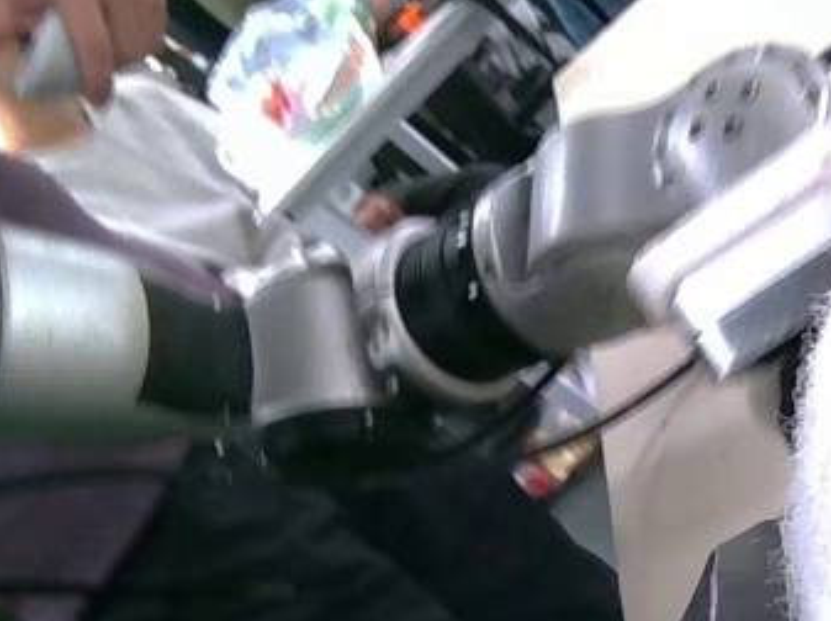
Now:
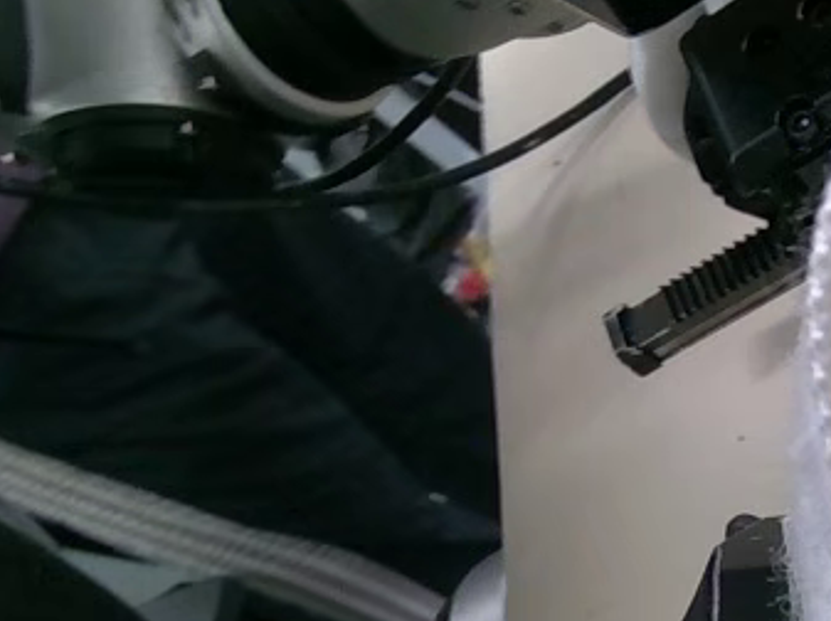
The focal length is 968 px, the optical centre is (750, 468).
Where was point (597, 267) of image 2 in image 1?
[703, 516]
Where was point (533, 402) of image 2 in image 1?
out of view
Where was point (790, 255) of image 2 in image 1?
out of view
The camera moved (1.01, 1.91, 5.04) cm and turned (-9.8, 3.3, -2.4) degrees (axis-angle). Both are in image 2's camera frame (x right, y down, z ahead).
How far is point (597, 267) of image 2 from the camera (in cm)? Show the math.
In image 1: (703, 516)
Lens distortion: small
With the camera's turn undone = (703, 516) rotated by (9.8, -3.3, 2.4) degrees = (648, 346)
Shift in y = 346 − 267 = 79 px
Pixels from centre = 346 − 468 = -122 px
Depth = (focal length × move down − pixels from centre × move ahead) / shift = (968 × 1.91 − (-122) × 5.04) / 79 = (1848.88 − (-614.88)) / 79 = 2463.76 / 79 = 31.2 cm
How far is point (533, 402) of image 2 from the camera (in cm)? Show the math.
In image 1: out of view, so can't triangulate
Estimated depth ≈ 28.7 cm
